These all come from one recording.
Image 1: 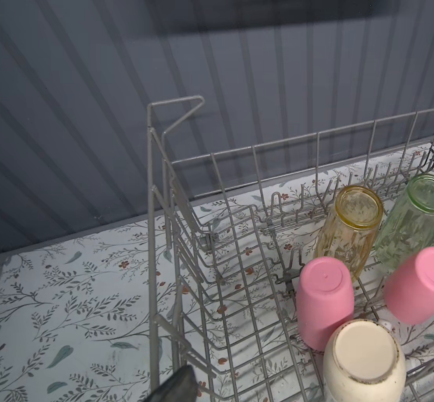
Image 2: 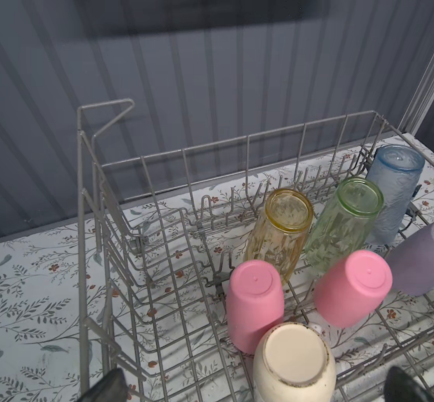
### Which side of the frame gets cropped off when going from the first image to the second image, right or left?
left

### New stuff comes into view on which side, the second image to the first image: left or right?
left

